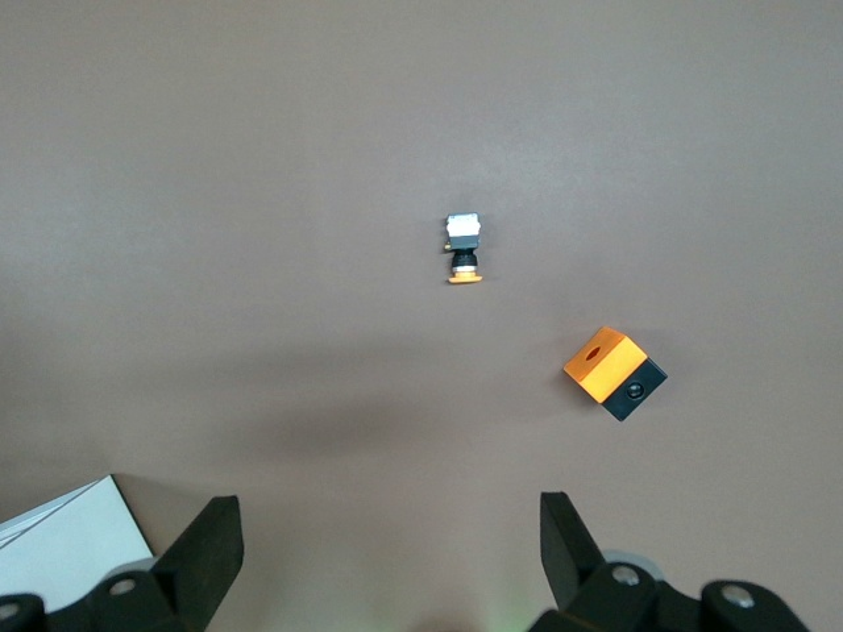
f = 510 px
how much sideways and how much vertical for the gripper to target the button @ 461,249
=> Right: 5.6 centimeters; up: 8.9 centimeters.
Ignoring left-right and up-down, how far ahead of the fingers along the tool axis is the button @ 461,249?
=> 42.3 centimeters.
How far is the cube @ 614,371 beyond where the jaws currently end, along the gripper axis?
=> 37.0 centimeters.
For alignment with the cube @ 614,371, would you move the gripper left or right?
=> Right.
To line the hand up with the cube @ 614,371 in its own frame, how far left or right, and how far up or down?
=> Right: 21.5 centimeters; down: 4.0 centimeters.
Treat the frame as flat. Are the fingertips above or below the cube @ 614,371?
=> Below.
